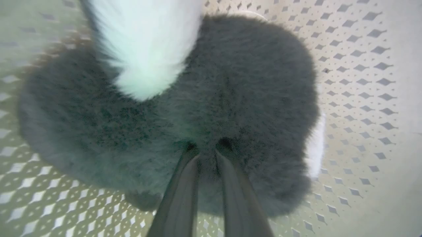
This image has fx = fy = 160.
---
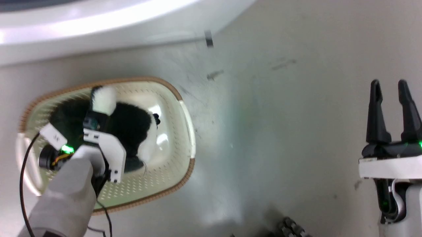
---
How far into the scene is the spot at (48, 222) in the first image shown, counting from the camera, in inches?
4.0 inches
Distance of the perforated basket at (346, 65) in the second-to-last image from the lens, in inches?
5.9 inches
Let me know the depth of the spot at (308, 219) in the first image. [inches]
5.4 inches
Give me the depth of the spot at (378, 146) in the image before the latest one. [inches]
5.4 inches
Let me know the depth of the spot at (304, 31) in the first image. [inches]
6.7 inches
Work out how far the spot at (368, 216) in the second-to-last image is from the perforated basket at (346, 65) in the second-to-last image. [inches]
5.1 inches
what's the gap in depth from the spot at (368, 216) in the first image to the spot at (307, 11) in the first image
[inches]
1.4 inches
